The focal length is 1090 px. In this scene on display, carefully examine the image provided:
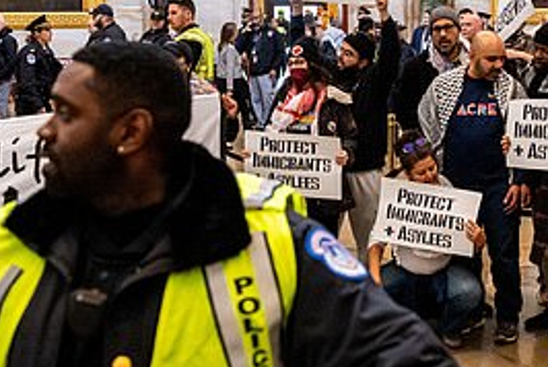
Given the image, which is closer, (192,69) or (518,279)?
(518,279)

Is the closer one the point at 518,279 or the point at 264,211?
the point at 264,211

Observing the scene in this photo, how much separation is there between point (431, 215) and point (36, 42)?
9.25 metres

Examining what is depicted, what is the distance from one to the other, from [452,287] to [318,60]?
5.81ft

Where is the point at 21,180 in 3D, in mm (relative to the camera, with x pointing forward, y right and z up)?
(7875, -1840, 23)

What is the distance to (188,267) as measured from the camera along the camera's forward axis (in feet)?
6.37

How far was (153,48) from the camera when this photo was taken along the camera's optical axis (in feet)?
7.02

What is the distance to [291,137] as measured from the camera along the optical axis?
7434 mm

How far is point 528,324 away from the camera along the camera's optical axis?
294 inches

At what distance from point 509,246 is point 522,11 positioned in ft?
7.41

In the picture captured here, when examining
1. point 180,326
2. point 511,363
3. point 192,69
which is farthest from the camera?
point 192,69

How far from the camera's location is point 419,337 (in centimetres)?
192

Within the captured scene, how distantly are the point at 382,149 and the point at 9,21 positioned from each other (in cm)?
1147

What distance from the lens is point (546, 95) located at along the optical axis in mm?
6947

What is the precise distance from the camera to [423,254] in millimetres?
6967

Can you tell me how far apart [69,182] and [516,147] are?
5.24m

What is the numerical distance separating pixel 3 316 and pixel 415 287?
17.4 feet

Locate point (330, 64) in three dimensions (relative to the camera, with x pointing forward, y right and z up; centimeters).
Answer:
(782, 40, 84)

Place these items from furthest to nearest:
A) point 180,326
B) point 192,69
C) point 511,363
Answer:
point 192,69
point 511,363
point 180,326

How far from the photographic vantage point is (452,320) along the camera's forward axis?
6984 millimetres

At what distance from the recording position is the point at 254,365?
197cm

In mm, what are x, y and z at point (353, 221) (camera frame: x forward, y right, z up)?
(7610, 544, -264)

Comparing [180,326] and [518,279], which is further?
[518,279]
